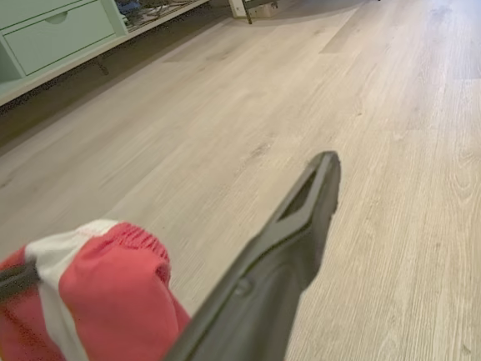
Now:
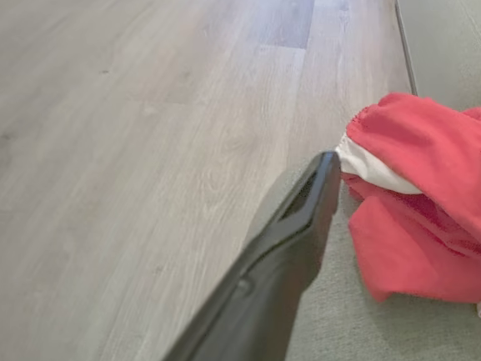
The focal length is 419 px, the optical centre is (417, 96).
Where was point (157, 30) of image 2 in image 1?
[385, 81]
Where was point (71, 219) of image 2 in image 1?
[366, 212]
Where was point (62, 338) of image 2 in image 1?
[382, 292]
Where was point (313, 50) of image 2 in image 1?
out of view
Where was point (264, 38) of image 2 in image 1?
[467, 75]
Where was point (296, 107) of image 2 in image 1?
out of view
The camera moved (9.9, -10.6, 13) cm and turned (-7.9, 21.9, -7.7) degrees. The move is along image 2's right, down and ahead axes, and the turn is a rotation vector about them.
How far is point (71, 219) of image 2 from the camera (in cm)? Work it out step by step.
Match in image 1: (366, 212)
Lens distortion: too large to triangulate
Depth ≈ 64.1 cm
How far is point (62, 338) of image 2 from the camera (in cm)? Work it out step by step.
Match in image 1: (382, 292)
Lens distortion: too large to triangulate
Depth ≈ 51.1 cm
